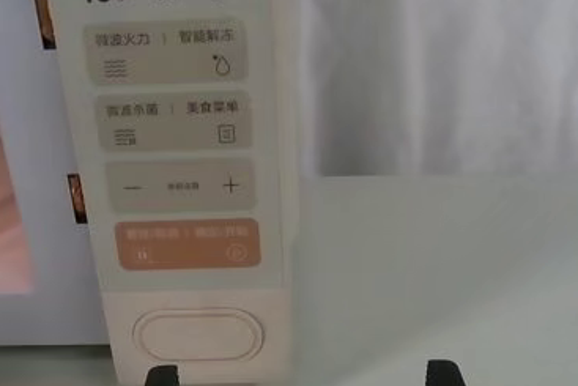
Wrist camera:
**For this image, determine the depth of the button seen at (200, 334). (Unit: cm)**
27.3 centimeters

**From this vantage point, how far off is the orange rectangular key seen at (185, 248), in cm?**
25.5 centimeters

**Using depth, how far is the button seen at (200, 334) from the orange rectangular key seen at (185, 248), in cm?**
4.5 centimeters

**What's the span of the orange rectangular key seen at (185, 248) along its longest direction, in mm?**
58 millimeters

